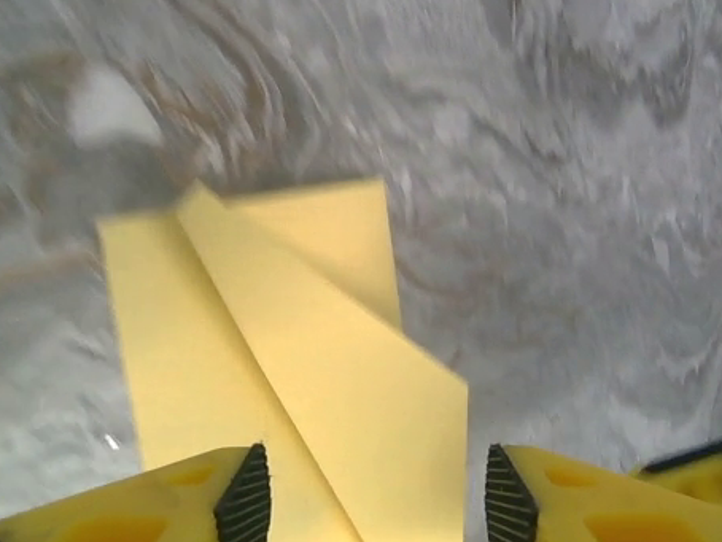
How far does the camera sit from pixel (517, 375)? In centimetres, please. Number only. 27.2
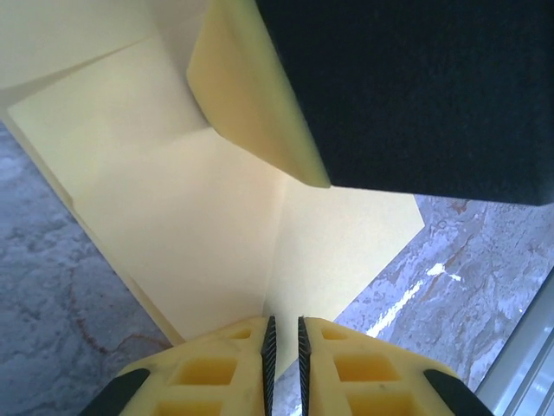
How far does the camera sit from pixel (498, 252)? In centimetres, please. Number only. 16.1
